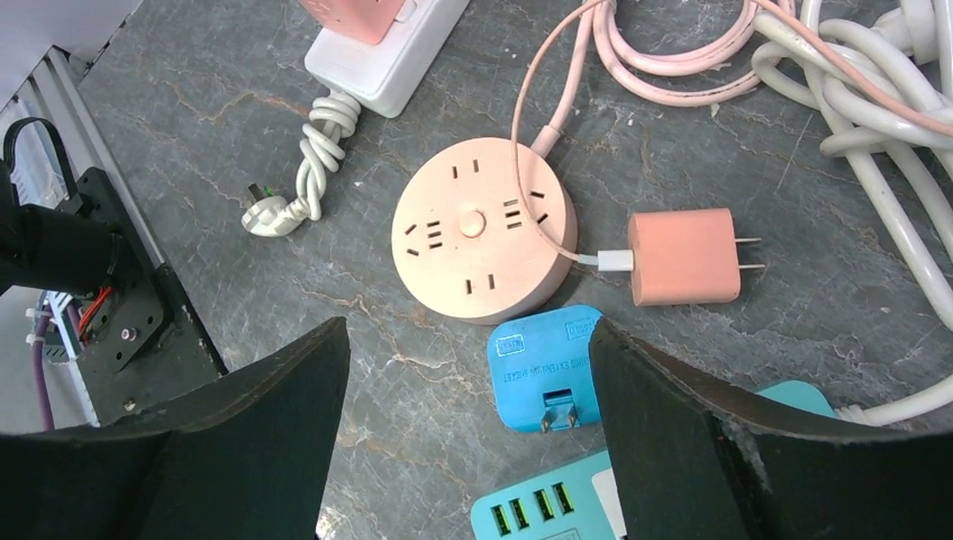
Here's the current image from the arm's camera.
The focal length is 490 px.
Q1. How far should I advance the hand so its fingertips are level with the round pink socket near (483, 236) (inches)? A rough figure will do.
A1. 4 in

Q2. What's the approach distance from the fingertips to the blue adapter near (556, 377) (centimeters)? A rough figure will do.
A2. 3 cm

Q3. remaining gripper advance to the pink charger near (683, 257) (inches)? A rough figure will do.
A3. 2 in

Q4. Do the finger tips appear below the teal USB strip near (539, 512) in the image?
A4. No

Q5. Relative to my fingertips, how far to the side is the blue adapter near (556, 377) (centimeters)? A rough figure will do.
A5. Right by 4 cm

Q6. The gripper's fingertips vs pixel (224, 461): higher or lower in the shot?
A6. Higher

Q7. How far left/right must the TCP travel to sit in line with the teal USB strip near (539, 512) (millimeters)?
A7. Right by 31 mm

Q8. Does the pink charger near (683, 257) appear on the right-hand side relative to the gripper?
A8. Yes

